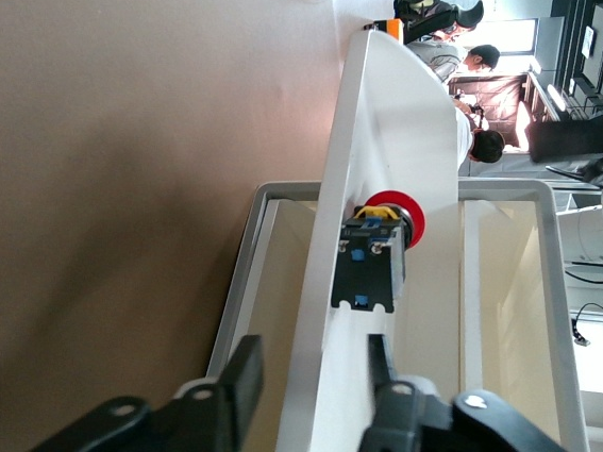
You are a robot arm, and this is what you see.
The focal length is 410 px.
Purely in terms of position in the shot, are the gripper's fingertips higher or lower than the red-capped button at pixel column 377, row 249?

lower

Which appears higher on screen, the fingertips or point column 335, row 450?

the fingertips

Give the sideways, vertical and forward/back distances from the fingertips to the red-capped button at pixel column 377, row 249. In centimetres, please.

right: 2.7, up: 3.8, forward: 2.9

